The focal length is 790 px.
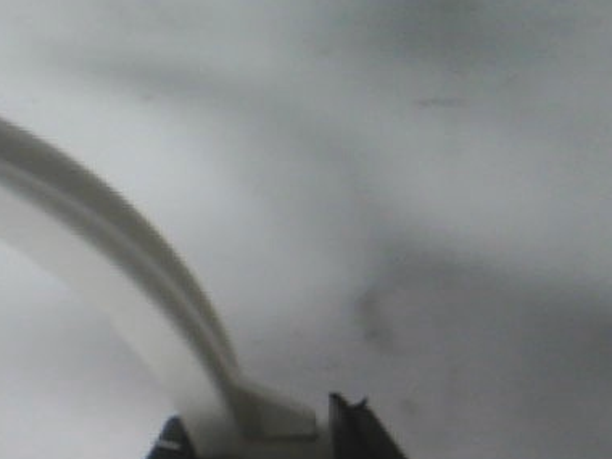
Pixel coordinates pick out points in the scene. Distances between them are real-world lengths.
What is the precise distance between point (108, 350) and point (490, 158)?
3.94 inches

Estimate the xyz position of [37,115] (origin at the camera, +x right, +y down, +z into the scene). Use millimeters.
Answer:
(-61, -26, 179)

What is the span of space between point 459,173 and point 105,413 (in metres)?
0.103

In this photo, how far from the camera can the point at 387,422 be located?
0.634 feet

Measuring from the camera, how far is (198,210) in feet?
0.601

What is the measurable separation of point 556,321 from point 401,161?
0.052 meters

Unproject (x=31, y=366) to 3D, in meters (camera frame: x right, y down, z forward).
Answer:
(-0.067, 0.034, 0.190)

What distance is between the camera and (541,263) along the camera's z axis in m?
0.186

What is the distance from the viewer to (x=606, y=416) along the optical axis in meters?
0.193

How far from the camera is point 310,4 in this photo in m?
0.175

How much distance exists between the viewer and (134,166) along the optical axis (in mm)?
181

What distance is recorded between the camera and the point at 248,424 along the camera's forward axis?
100 millimetres

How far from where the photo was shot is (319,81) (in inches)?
7.00

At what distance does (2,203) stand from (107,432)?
12.1 cm

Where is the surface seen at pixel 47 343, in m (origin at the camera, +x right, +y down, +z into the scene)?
(-0.063, 0.028, 0.189)

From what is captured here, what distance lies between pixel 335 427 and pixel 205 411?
0.019 metres

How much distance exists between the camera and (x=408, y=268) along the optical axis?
0.186m

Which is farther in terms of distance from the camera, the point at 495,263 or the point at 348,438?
the point at 495,263

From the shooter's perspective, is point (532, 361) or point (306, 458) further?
point (532, 361)

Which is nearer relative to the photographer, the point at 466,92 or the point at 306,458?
the point at 306,458
